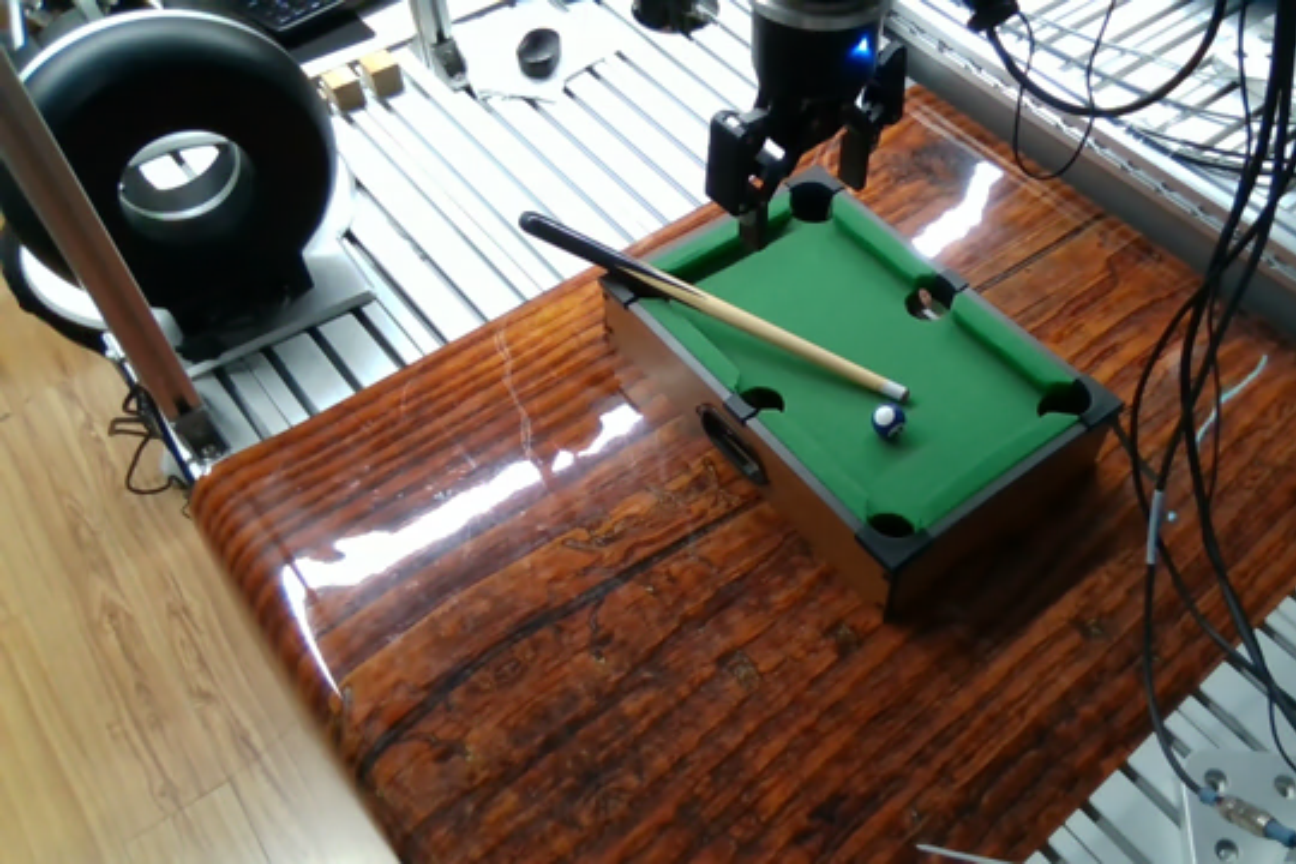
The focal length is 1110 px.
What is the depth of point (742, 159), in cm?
64.6
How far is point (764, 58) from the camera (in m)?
0.628
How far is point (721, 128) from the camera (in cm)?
64.2
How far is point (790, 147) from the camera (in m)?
0.664
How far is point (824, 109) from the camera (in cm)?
67.1
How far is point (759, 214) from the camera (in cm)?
69.6
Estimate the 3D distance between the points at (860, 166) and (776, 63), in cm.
13.6
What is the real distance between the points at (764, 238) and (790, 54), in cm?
13.2
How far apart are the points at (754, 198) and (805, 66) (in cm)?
9.2
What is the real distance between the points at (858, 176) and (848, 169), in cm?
0.9
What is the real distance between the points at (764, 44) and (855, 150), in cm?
13.4
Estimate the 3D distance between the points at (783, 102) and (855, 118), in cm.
6.5
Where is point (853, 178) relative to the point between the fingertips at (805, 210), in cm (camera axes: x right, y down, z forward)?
3.3, -2.4, 1.3
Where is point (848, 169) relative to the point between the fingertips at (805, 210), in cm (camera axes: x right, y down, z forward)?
3.0, -3.0, 1.1
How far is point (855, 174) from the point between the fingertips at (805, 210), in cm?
4.4
